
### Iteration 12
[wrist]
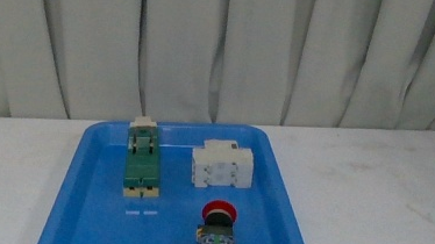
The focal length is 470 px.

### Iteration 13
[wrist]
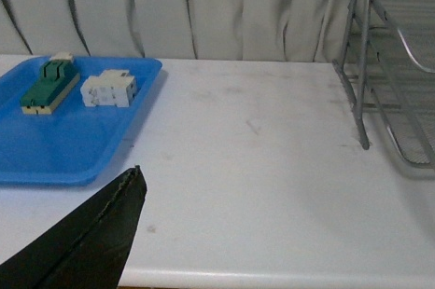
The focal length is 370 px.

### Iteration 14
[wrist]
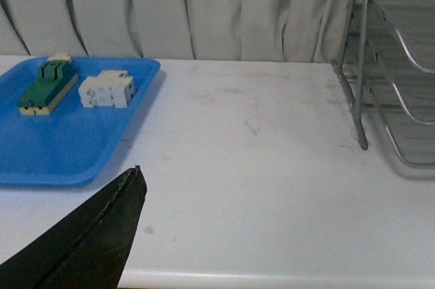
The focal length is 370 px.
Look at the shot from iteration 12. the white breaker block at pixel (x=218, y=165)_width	75 millimetres
